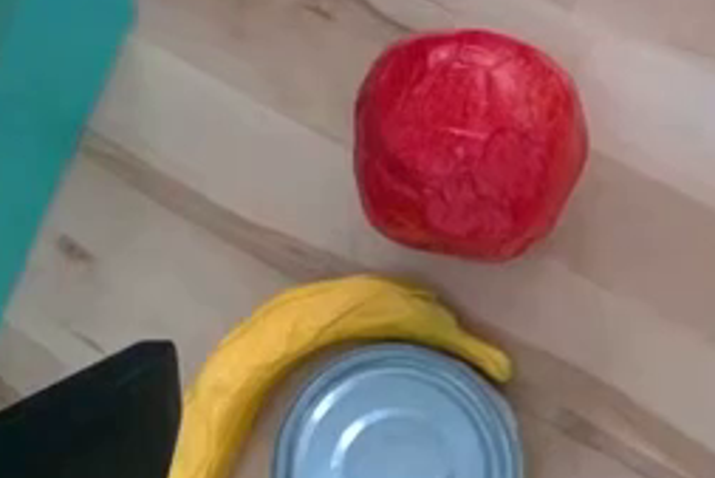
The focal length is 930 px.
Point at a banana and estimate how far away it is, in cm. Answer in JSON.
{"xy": [340, 309], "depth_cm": 32.3}
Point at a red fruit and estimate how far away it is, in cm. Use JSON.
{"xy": [473, 134], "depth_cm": 27.6}
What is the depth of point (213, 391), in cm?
32.3
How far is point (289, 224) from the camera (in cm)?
36.6
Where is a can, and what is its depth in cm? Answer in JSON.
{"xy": [397, 468], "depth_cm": 31.1}
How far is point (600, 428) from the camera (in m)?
0.326
